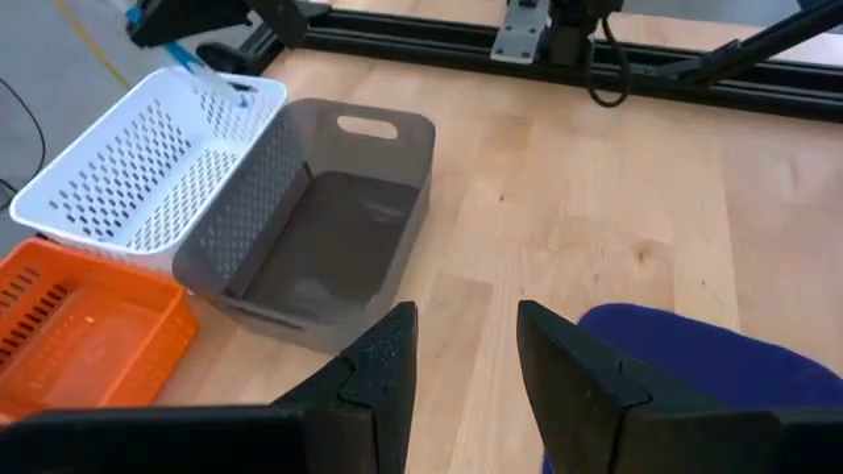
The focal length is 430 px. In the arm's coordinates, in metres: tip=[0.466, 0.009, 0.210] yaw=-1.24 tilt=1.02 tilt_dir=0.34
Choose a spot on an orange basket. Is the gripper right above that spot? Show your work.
Orange basket: at (98, 321)
Going straight down, the gripper lands at: (447, 470)
Gap right in the picture ≈ -0.278 m
Gap up in the picture ≈ 0.106 m
Picture right, in the arm's axes = (cos(yaw), sin(yaw)) = (cos(-1.24), sin(-1.24)) = (0.325, -0.946)
Picture up, in the arm's axes = (-sin(yaw), cos(yaw)) = (0.946, 0.325)
Move = gap right × picture right + gap up × picture up = -0.278 × (0.325, -0.946) + 0.106 × (0.946, 0.325) = (0.010, 0.297) m
Target = tip + move = (0.466, 0.009) + (0.010, 0.297) = (0.476, 0.306) m
Distance to move = √(0.010² + 0.297²) = 0.297 m
Lined up (within 0.02 m)? 0.297 ≥ 0.02, so no
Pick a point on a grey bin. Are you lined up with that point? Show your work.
Grey bin: at (294, 252)
Going straight down, the gripper lands at: (447, 470)
Gap right in the picture ≈ -0.129 m
Gap up in the picture ≈ 0.171 m
Picture right, in the arm's axes = (cos(yaw), sin(yaw)) = (cos(-1.24), sin(-1.24)) = (0.325, -0.946)
Picture up, in the arm's axes = (-sin(yaw), cos(yaw)) = (0.946, 0.325)
Move = gap right × picture right + gap up × picture up = -0.129 × (0.325, -0.946) + 0.171 × (0.946, 0.325) = (0.120, 0.178) m
Target = tip + move = (0.466, 0.009) + (0.120, 0.178) = (0.586, 0.187) m
Distance to move = √(0.120² + 0.178²) = 0.215 m
Lined up (within 0.02 m)? 0.215 ≥ 0.02, so no
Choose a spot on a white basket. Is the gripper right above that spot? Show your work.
White basket: at (119, 198)
Going straight down, the gripper lands at: (447, 470)
Gap right in the picture ≈ -0.290 m
Gap up in the picture ≈ 0.213 m
Picture right, in the arm's axes = (cos(yaw), sin(yaw)) = (cos(-1.24), sin(-1.24)) = (0.325, -0.946)
Picture up, in the arm's axes = (-sin(yaw), cos(yaw)) = (0.946, 0.325)
Move = gap right × picture right + gap up × picture up = -0.290 × (0.325, -0.946) + 0.213 × (0.946, 0.325) = (0.107, 0.344) m
Target = tip + move = (0.466, 0.009) + (0.107, 0.344) = (0.573, 0.353) m
Distance to move = √(0.107² + 0.344²) = 0.360 m
Lined up (within 0.02 m)? 0.360 ≥ 0.02, so no
